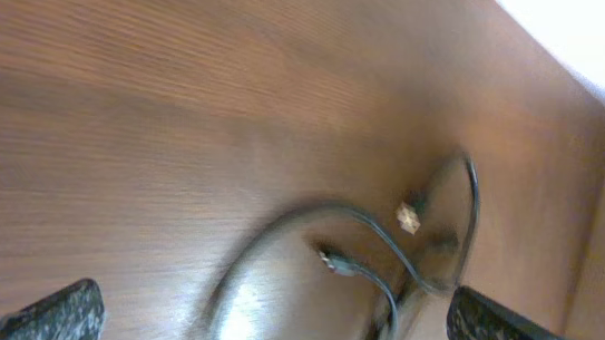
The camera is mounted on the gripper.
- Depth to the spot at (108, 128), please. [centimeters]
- approx. 14.1 cm
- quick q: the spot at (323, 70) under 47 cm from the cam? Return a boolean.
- true
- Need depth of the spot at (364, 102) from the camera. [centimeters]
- approx. 24.3 cm
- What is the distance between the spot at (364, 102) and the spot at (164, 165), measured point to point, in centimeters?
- approx. 14.0 cm
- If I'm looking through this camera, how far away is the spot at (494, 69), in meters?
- approx. 0.364 m
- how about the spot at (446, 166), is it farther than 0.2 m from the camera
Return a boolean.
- true
